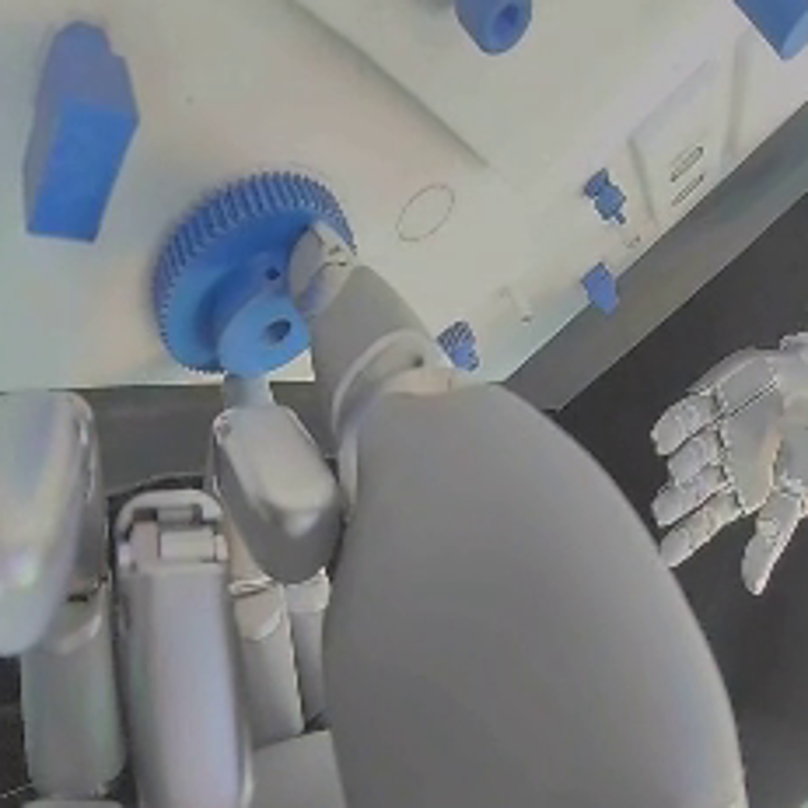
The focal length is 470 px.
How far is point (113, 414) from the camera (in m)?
0.16
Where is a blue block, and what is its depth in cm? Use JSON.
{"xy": [78, 131], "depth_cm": 5.2}
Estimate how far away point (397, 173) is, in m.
0.13
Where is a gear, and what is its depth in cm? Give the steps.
Position in the image: (246, 285)
Edges: (206, 371), (281, 171)
Size in the image = √((281 - 206)² + (371 - 171)²) = 214 px
Actual size ≈ 5.5 cm
Distance from the camera = focal length · actual size / size in the image = 470 · 5.5 / 214 = 12.1 cm
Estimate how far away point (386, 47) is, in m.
0.08
